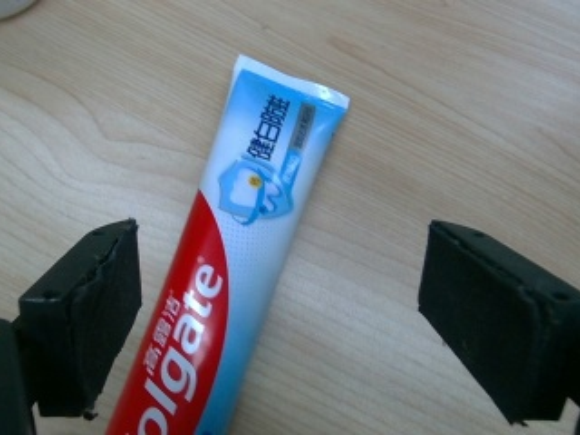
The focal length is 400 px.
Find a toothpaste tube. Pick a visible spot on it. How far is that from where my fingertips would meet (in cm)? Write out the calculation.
Where the fingertips would meet: pixel (277, 240), depth ≈ 11.2 cm
Toothpaste tube: pixel (285, 113), depth ≈ 17.9 cm
Ahead = object depth - fingertip depth = 17.9 - 11.2 = 6.7 cm
Right of the fingertips ≈ 0.9 cm
Down from the fingertips ≈ -5.4 cm
Total distance = √(ahead² + right² + down²) = √(6.7² + 0.9² + (-5.4)²) = 8.7 cm
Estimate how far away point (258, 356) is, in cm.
16.1
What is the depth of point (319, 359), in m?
0.162
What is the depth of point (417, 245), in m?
0.179
